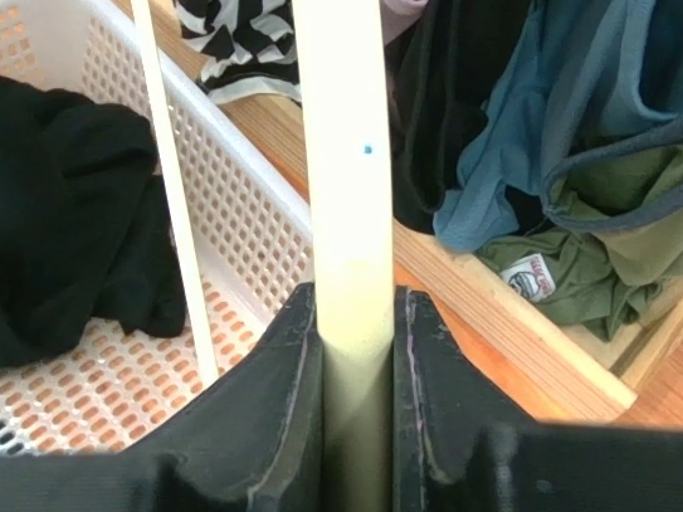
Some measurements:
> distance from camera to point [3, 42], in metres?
0.584 m
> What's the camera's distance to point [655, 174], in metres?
0.422 m
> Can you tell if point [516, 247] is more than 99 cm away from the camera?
nope
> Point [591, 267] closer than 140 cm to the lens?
yep
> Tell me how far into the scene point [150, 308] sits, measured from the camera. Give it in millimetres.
538 mm
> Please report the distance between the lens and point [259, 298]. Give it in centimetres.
57.0 cm
